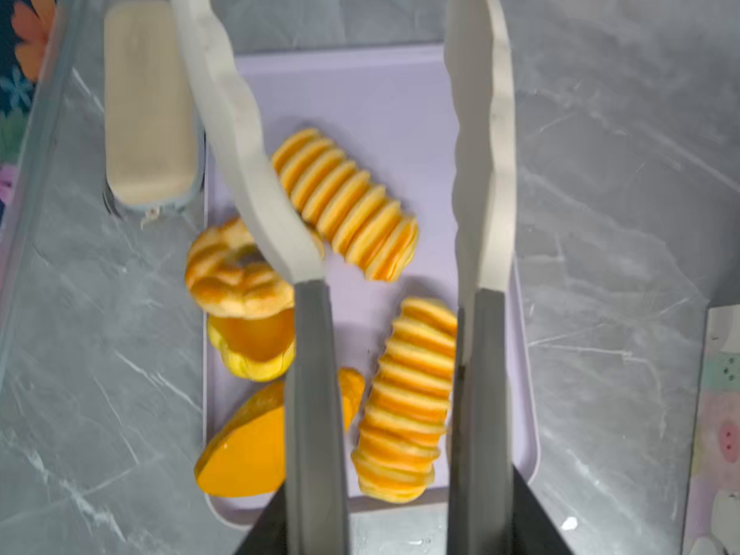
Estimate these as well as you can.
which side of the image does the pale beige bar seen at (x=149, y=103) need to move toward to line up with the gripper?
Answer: right
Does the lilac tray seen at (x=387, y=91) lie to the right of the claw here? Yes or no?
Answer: No.
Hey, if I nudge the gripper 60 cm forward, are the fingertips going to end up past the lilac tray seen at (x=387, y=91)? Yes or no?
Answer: Yes.
